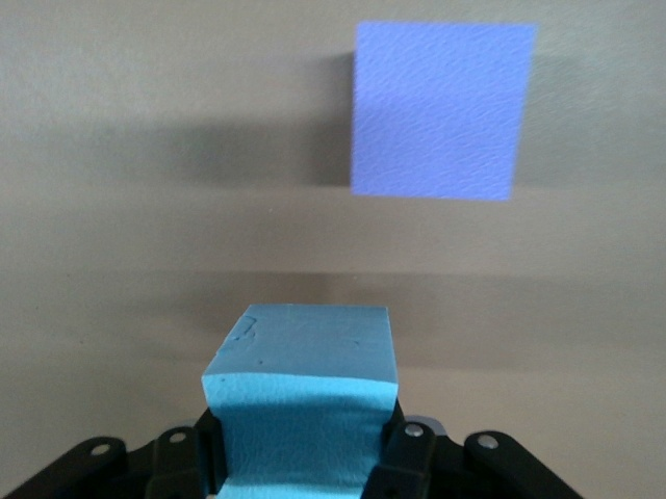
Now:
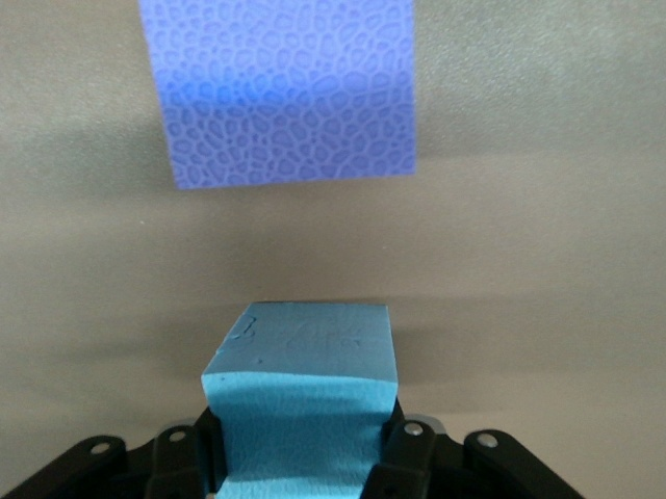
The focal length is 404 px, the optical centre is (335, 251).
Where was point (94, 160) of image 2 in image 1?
[246, 160]
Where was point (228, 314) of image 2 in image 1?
[325, 285]
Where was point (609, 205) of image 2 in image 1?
[619, 232]
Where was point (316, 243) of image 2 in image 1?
[402, 238]
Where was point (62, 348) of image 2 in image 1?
[189, 300]
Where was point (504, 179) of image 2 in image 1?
[546, 205]
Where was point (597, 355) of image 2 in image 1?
[599, 342]
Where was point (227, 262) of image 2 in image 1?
[332, 246]
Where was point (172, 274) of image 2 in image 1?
[287, 251]
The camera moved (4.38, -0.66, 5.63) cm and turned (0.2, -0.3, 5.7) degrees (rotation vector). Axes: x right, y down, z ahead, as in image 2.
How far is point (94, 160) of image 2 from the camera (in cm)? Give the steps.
Match in image 1: (246, 160)
Lens distortion: small
Without the rotation = (246, 160) rotated by (-0.2, 0.3, -5.7) degrees = (240, 171)
Parallax in x = 240 - 94 = 146 px
Pixels from centre = 240 - 335 = -95 px
Depth = (focal length × move right - pixels from centre × move ahead) / parallax = (404 × 4.38 - (-95) × 5.63) / 146 = (1769.52 - (-534.85)) / 146 = 2304.37 / 146 = 15.8 cm
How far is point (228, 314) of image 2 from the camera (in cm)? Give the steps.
Match in image 1: (325, 285)
Lens distortion: small
Without the rotation = (325, 285) rotated by (-0.2, 0.3, -5.7) degrees = (331, 287)
Parallax in x = 331 - 228 = 103 px
Pixels from centre = 331 - 335 = -4 px
Depth = (focal length × move right - pixels from centre × move ahead) / parallax = (404 × 4.38 - (-4) × 5.63) / 103 = (1769.52 - (-22.52)) / 103 = 1792.04 / 103 = 17.4 cm
